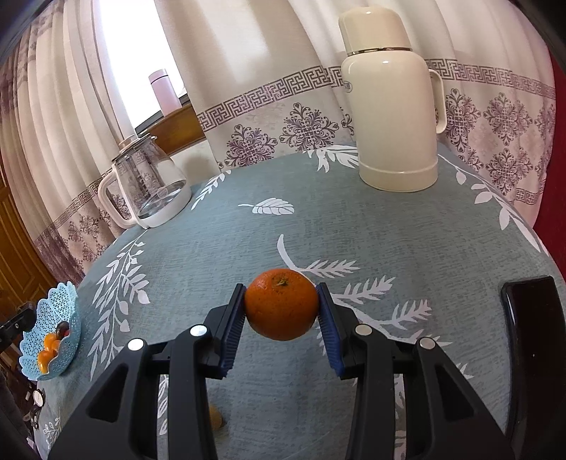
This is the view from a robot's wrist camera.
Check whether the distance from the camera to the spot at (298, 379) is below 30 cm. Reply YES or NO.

YES

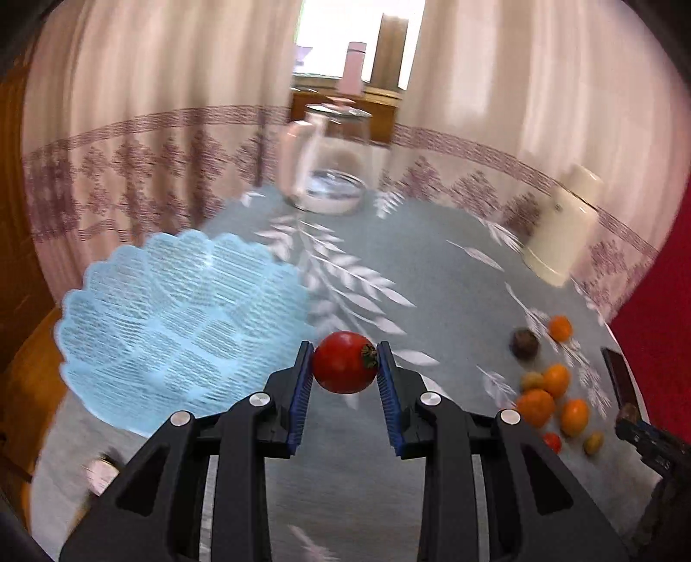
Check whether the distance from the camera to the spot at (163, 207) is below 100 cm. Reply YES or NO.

YES

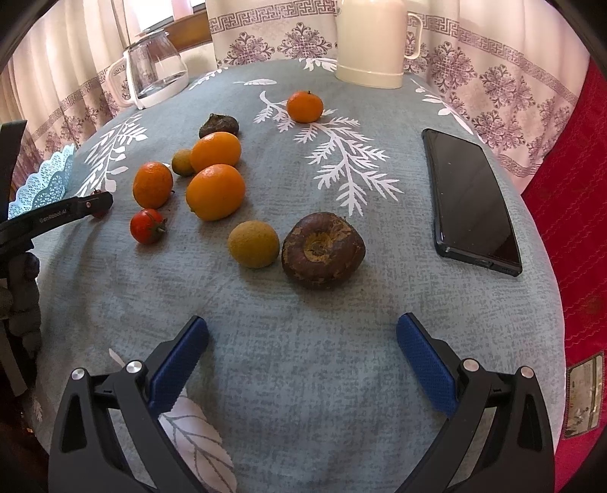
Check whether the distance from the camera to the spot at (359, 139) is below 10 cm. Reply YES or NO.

NO

